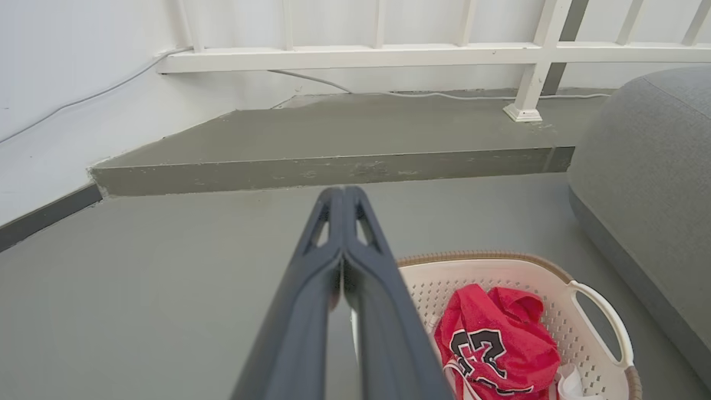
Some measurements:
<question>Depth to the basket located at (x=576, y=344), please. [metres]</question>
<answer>0.485m</answer>
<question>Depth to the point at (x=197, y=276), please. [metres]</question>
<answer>0.639m</answer>
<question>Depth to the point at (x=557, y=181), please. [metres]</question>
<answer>0.892m</answer>
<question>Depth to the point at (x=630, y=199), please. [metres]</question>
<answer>0.571m</answer>
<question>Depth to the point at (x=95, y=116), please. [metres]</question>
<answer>0.691m</answer>
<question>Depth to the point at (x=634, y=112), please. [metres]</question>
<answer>0.569m</answer>
